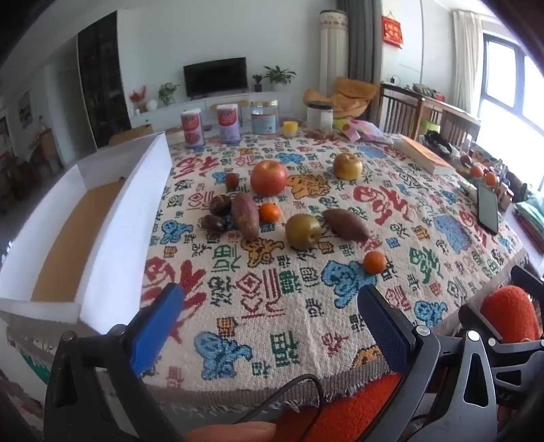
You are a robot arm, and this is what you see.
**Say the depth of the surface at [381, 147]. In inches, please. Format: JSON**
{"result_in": 23.6}

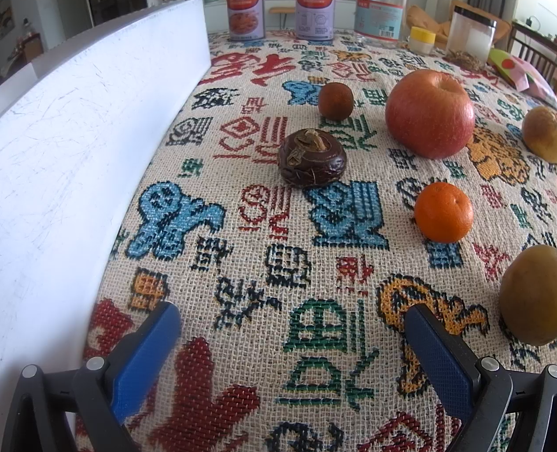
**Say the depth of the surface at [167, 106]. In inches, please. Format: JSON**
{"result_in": 7.8}

